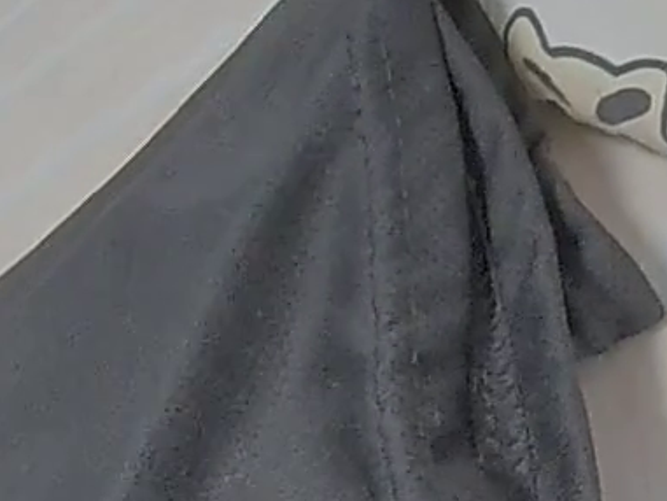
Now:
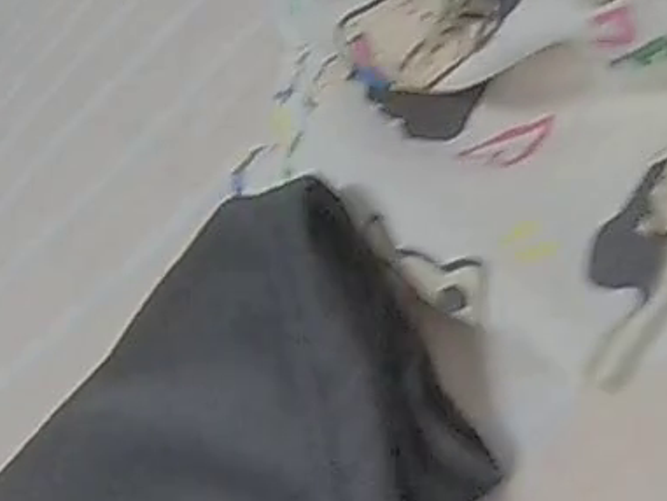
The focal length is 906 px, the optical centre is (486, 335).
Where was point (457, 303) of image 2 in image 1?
[628, 111]
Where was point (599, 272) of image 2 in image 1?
out of view
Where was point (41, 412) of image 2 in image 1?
[8, 258]
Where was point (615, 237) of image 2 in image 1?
out of view
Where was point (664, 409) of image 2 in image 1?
out of view
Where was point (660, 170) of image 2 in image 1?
out of view
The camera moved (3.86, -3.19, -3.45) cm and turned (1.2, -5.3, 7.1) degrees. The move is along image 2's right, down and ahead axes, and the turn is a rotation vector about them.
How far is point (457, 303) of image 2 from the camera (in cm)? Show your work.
Match in image 1: (628, 111)
Lens distortion: small
Corrected for the turn = (628, 111) rotated by (-1.2, 5.3, -7.1) degrees = (686, 106)
Disparity in x = 686 − 457 = 229 px
Pixels from centre = 686 − 486 = 200 px
Depth = (focal length × move right − pixels from centre × move ahead) ÷ disparity = (906 × 3.86 − 200 × (-3.45)) ÷ 229 = (3497.16 − (-690)) ÷ 229 = 4187.16 ÷ 229 = 18.3 cm
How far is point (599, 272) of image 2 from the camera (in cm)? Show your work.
Match in image 1: out of view, so can't triangulate
Estimated depth ≈ 17.0 cm
